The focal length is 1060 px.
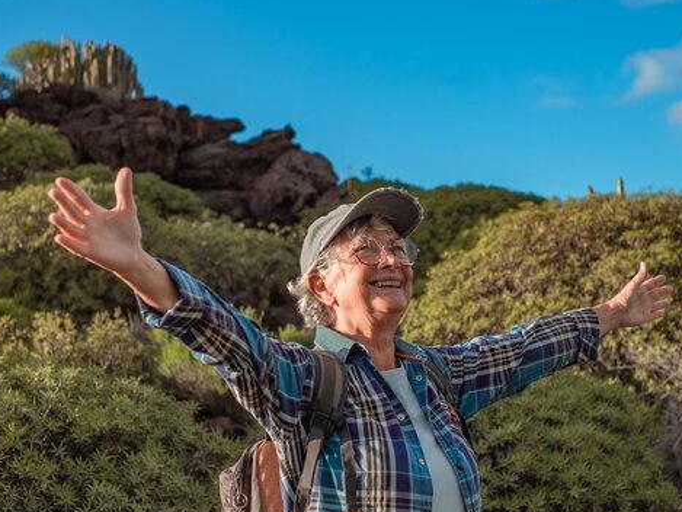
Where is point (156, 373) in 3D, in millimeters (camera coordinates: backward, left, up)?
(-8231, 1414, -898)

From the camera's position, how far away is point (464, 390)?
3455 millimetres

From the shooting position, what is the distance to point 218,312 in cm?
268

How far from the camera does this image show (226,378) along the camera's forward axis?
9.23 feet

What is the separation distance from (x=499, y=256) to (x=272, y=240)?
6.84 m

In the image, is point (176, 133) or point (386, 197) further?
point (176, 133)

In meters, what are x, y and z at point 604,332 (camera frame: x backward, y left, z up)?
(-3.82, -0.95, -0.28)

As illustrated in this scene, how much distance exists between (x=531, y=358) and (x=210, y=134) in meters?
23.1

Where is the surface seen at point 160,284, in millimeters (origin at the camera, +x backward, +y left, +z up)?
(-2608, 438, -69)

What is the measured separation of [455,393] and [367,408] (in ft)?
1.91

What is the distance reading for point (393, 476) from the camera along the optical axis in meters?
2.82

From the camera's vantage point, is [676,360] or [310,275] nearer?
[310,275]

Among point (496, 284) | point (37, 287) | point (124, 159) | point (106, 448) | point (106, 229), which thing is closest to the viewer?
point (106, 229)

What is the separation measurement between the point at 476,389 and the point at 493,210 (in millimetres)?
14481

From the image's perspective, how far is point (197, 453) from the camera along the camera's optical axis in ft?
18.2

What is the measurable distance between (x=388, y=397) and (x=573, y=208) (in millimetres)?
8003

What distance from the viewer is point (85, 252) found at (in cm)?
252

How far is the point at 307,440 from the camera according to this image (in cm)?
289

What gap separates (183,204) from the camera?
20345 millimetres

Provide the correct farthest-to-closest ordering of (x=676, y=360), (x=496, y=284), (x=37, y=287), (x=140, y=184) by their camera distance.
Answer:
(x=140, y=184) > (x=37, y=287) > (x=496, y=284) > (x=676, y=360)

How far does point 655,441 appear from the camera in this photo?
24.1 ft

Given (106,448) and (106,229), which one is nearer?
(106,229)

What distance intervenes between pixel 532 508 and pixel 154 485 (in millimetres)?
1931
